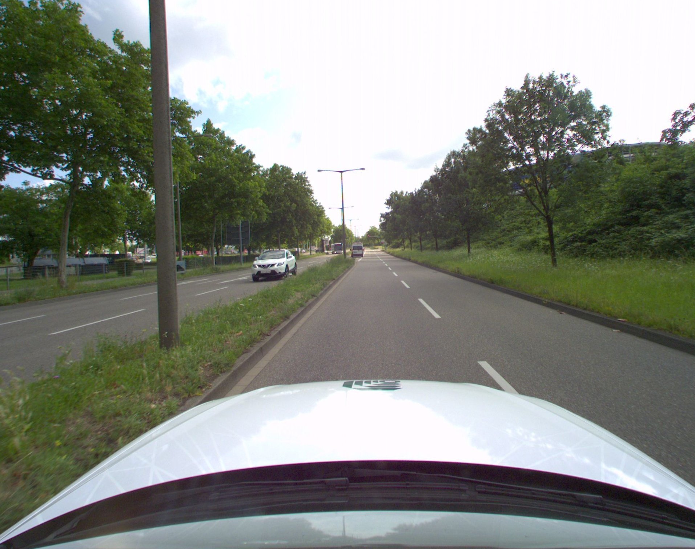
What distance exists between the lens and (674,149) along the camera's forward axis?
19.5 meters

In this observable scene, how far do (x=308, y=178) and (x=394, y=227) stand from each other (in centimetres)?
2507

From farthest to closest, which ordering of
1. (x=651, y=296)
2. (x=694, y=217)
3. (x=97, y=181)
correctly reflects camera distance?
1. (x=97, y=181)
2. (x=694, y=217)
3. (x=651, y=296)

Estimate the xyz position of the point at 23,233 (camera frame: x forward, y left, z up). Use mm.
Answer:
(31442, 27461, 3544)

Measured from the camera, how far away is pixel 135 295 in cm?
1507

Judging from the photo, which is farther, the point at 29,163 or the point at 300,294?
the point at 29,163

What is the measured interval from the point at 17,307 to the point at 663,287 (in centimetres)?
2012

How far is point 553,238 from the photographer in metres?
21.6

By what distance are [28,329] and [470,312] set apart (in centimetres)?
1026

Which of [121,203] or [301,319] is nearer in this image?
[301,319]

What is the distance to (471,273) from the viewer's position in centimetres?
1650

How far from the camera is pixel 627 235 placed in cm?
1548

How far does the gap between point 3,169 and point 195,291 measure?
9.66 meters

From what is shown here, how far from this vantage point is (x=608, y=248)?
15638mm

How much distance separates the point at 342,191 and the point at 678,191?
2919cm

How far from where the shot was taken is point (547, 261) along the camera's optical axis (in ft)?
59.7

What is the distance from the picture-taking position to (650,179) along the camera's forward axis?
57.9 feet

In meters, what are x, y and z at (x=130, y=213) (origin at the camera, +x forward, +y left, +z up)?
(21.89, 13.06, 3.69)

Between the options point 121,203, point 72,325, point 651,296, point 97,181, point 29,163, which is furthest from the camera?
point 121,203

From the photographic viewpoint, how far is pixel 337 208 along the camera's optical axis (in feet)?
242

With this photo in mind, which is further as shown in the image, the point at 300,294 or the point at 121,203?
the point at 121,203

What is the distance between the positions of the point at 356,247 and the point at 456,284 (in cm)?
4885

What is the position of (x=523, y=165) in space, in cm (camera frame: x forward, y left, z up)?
(1537, -808, 491)
